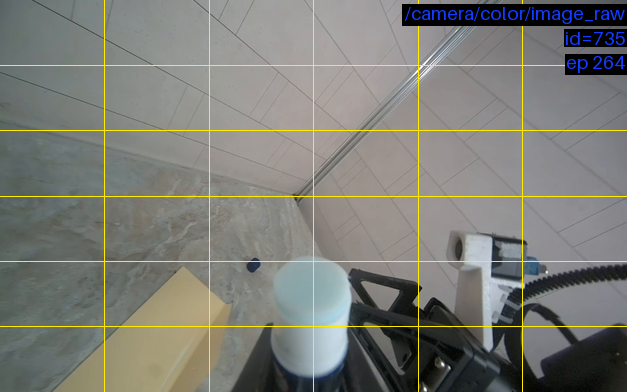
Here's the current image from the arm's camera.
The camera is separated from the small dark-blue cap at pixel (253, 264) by five hundred thirty-three millimetres.
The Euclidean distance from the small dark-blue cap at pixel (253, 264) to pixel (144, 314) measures two hundred thirty millimetres.
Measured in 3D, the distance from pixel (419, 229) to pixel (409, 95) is four hundred twenty-four millimetres.
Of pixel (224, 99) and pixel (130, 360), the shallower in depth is pixel (130, 360).
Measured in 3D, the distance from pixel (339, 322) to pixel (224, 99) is five hundred eighty-two millimetres.
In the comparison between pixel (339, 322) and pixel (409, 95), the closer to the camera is pixel (339, 322).
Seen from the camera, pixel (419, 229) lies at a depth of six hundred ninety millimetres.
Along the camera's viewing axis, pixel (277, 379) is seventy millimetres out.
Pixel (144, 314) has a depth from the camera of three hundred forty-six millimetres.
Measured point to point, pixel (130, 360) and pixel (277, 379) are three hundred sixty millimetres apart.
